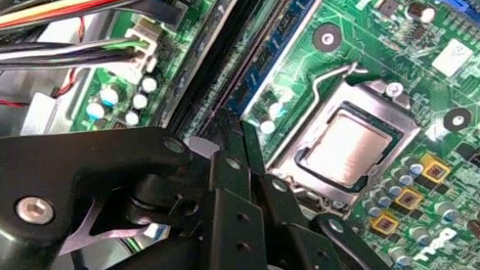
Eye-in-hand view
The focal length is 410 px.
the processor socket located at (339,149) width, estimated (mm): 56
